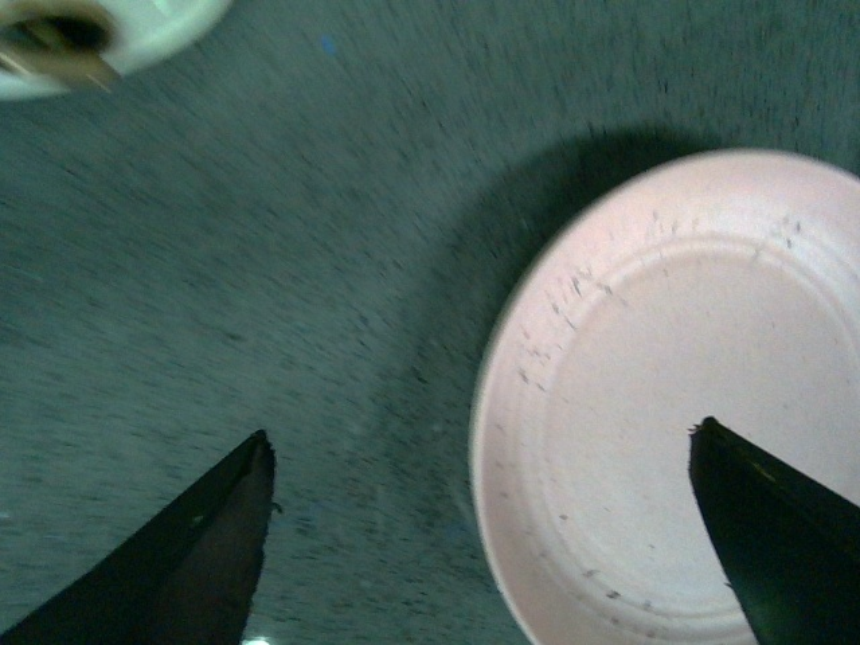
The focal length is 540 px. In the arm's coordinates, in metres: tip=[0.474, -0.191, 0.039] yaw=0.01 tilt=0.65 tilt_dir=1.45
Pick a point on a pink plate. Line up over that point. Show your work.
Pink plate: at (672, 403)
Spot straight below the gripper: (415, 416)
Error right in the picture ≈ 0.112 m
Error up in the picture ≈ 0.007 m
Picture right, in the arm's axes = (cos(yaw), sin(yaw)) = (cos(0.01), sin(0.01)) = (1.000, 0.010)
Picture up, in the arm's axes = (-sin(yaw), cos(yaw)) = (-0.010, 1.000)
Move = error right * picture right + error up * picture up = 0.112 * (1.000, 0.010) + 0.007 * (-0.010, 1.000) = (0.112, 0.008) m
Target = tip + move = (0.474, -0.191) + (0.112, 0.008) = (0.586, -0.183) m
Length of the move = sqrt(0.112^2 + 0.008^2) = 0.112 m
Lined up before the move (within 0.02 m)? 0.112 >= 0.02, so no
